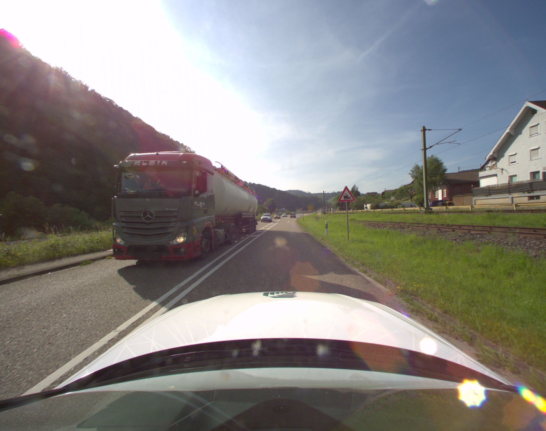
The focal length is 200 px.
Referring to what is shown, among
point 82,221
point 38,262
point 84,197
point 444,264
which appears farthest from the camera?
point 84,197

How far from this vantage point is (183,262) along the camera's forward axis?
21.1 ft

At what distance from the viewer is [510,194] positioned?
23.6m

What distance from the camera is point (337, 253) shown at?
7.60 metres

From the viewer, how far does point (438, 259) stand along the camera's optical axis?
5.97 metres

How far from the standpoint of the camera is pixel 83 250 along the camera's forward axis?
8.03 meters

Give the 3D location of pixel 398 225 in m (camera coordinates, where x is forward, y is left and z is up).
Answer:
(11.95, -7.12, -0.67)

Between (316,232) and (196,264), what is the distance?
898 centimetres

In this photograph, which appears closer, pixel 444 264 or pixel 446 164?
pixel 444 264

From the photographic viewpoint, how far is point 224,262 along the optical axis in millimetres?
6423

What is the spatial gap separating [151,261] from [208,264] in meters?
1.90

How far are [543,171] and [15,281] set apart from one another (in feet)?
121

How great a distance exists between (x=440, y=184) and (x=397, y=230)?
43.1m

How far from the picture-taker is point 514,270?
4.22 metres

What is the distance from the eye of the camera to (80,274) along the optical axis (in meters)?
5.30

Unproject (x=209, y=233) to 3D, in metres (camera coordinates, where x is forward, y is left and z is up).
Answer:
(7.43, 2.46, -0.67)

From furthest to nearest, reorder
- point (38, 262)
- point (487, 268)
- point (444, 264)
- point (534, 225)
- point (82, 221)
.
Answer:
point (82, 221), point (534, 225), point (38, 262), point (444, 264), point (487, 268)

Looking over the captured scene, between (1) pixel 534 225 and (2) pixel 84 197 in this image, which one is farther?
(2) pixel 84 197

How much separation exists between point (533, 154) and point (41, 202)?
66565 mm

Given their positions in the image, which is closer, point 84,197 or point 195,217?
point 195,217

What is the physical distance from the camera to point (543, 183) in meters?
20.6

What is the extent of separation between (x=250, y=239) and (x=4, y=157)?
316ft

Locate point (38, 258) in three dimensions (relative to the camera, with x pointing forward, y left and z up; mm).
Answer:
(6559, 7654, -1401)
